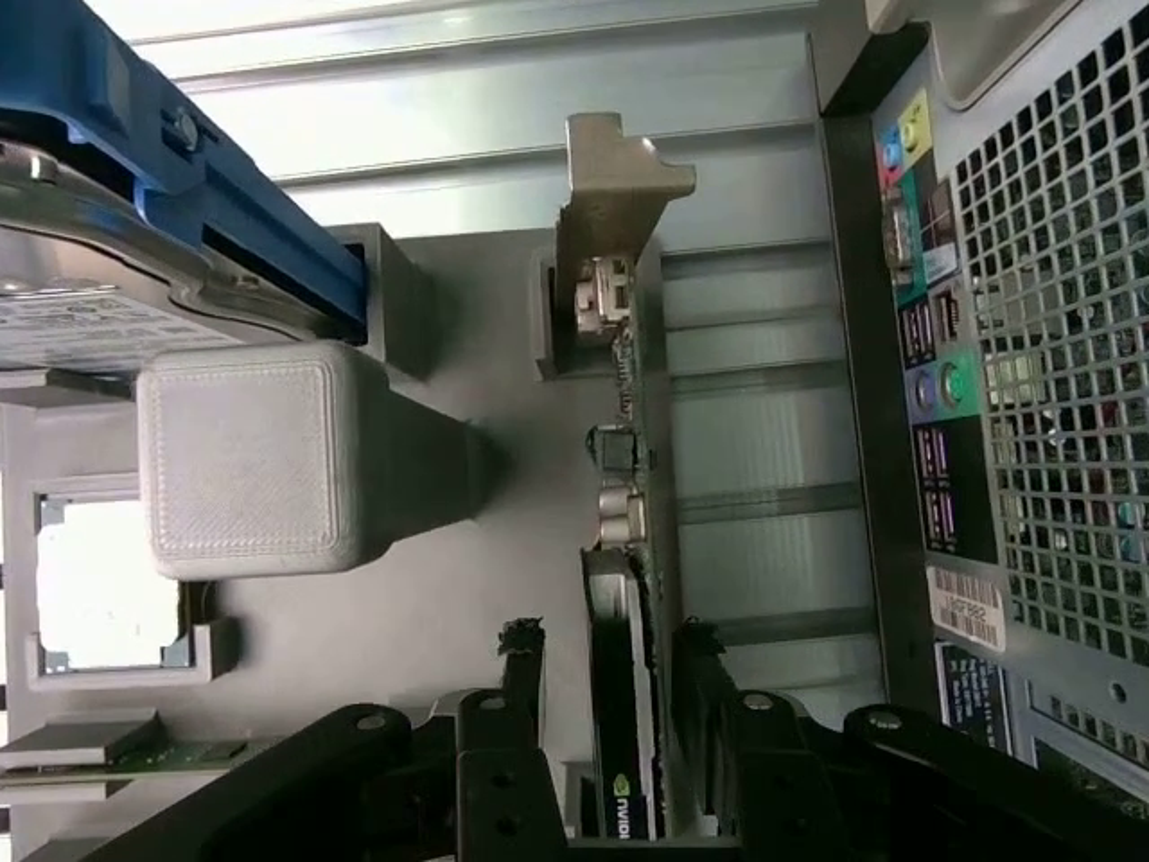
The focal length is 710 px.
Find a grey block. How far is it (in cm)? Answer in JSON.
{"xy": [254, 458], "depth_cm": 8.4}
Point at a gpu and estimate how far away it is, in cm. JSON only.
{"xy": [623, 721], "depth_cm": 14.5}
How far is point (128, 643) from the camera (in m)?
0.21
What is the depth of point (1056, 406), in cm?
14.2
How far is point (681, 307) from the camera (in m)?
0.23
